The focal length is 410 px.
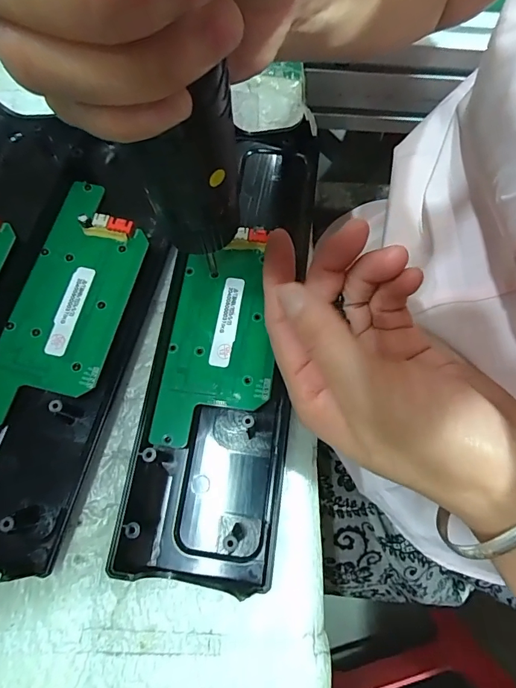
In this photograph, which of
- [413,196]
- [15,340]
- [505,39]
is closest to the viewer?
[505,39]

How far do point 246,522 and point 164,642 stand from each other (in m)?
0.060

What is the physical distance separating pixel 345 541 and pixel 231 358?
196 millimetres

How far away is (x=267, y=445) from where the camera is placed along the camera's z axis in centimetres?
19.9

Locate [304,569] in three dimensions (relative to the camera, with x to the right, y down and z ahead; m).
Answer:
(0.021, 0.104, 0.190)

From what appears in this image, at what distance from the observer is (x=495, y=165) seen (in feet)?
0.461

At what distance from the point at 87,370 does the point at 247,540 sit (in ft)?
0.364

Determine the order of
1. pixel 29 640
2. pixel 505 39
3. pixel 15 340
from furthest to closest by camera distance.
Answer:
1. pixel 15 340
2. pixel 29 640
3. pixel 505 39

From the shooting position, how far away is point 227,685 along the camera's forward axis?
0.568 feet

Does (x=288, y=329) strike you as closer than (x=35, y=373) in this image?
Yes

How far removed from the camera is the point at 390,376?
14.1 centimetres

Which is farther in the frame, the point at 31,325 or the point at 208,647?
the point at 31,325

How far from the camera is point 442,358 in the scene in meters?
0.181

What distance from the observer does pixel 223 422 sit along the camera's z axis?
20.3 cm

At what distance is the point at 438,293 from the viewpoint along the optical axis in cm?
20.5

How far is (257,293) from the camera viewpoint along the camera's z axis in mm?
218

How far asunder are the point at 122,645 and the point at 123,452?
0.082 m

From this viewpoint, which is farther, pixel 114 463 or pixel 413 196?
pixel 413 196

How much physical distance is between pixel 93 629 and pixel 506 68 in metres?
0.266

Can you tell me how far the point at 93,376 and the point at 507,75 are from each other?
0.202 m

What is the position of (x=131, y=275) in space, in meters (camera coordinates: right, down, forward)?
(-0.067, -0.036, 0.217)

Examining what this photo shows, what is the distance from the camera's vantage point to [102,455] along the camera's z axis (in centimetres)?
20.2

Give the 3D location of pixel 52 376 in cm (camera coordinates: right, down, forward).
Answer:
(-10.1, 1.6, 20.1)
